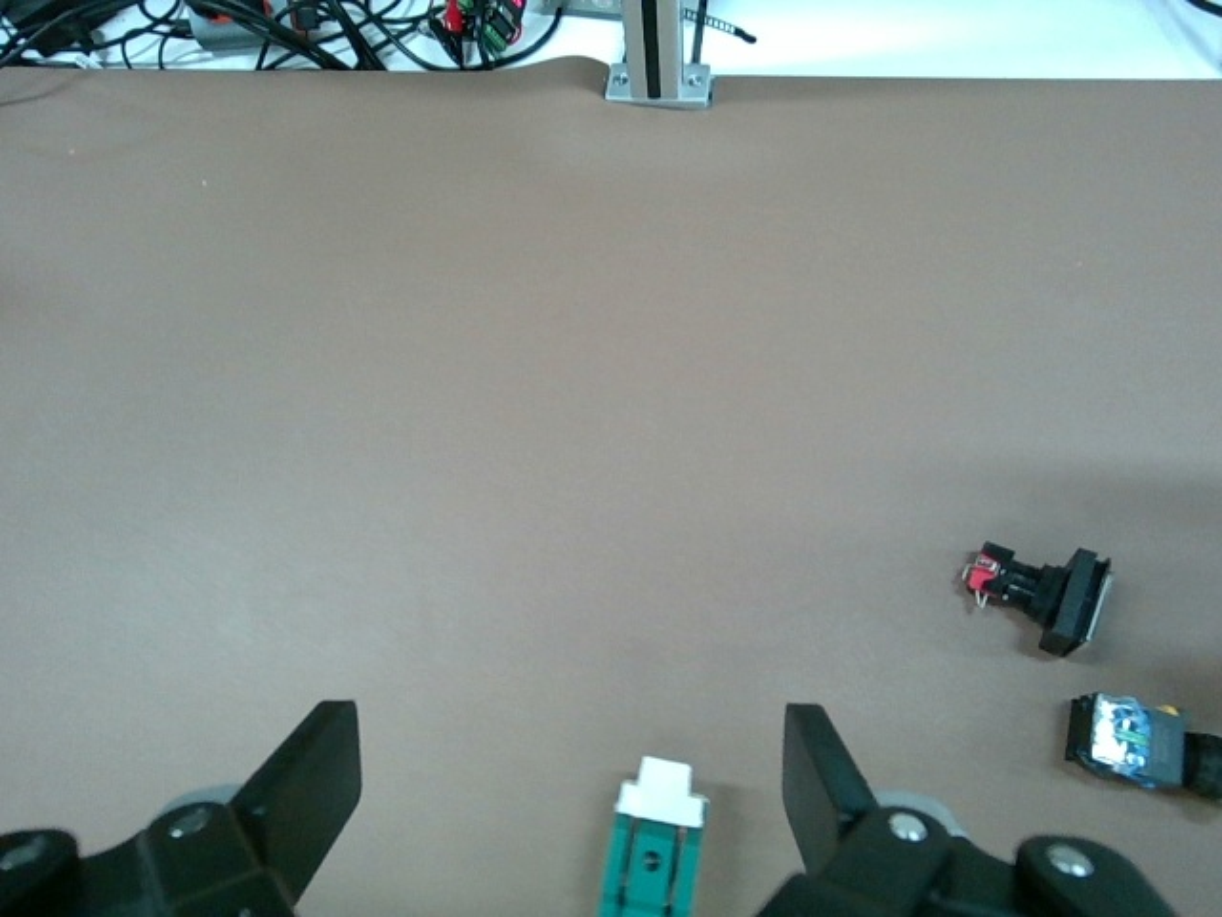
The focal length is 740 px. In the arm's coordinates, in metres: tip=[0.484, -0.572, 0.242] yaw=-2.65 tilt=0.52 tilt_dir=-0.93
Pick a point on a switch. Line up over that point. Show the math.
Switch: at (653, 841)
Where the gripper would land: (634, 772)
Gap right in the image ≈ 0.008 m
Gap up in the image ≈ -0.029 m
Image right, in the arm's axes = (cos(yaw), sin(yaw)) = (cos(-2.65), sin(-2.65)) = (-0.882, -0.472)
Image up, in the arm's axes = (-sin(yaw), cos(yaw)) = (0.472, -0.882)
Move = gap right · image right + gap up · image up = 0.008 · (-0.882, -0.472) + (-0.029) · (0.472, -0.882) = (-0.021, 0.022) m
New position = tip + move = (0.484, -0.572) + (-0.021, 0.022) = (0.463, -0.550) m
Distance to move = √((-0.021)² + 0.022²) = 0.030 m
Lined up to begin with (within 0.02 m)? 0.030 ≥ 0.02, so no
